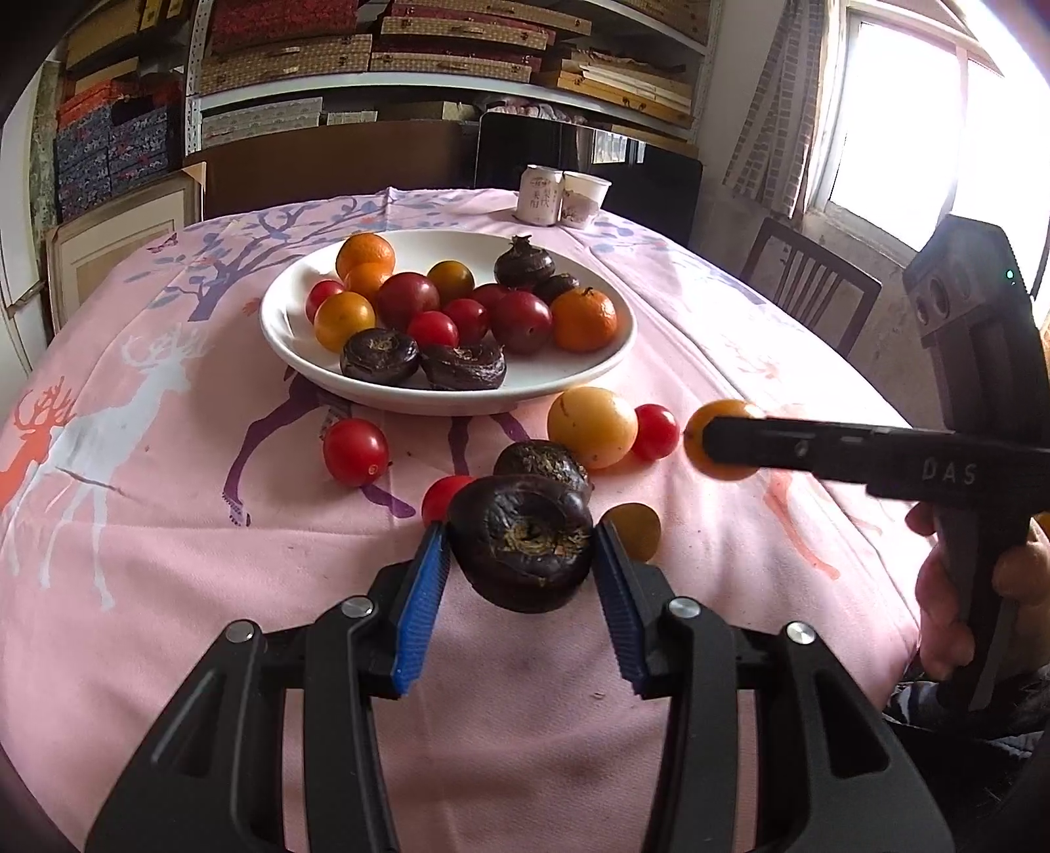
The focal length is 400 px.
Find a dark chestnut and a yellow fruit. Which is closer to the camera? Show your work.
Dark chestnut: at (519, 531), depth ≈ 11.3 cm
Yellow fruit: at (588, 418), depth ≈ 17.9 cm
Compare the depths: 11.3 < 17.9
Answer: dark chestnut
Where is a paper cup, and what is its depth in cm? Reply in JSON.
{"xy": [585, 191], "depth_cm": 52.0}
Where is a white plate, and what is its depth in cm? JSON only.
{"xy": [279, 318], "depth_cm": 21.6}
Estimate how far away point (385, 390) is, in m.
0.17
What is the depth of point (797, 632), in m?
0.06
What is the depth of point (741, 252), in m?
1.34
